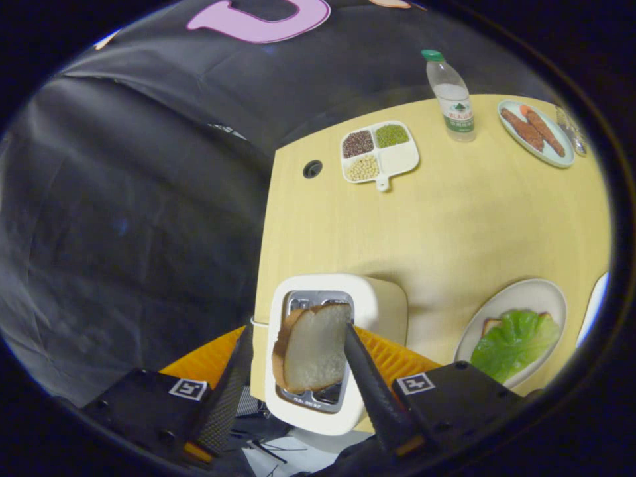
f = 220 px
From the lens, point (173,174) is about 48.0 cm away.
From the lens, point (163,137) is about 42.8 cm away.
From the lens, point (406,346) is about 27.3 cm away.
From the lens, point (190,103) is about 43.1 cm away.
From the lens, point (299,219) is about 47.6 cm away.
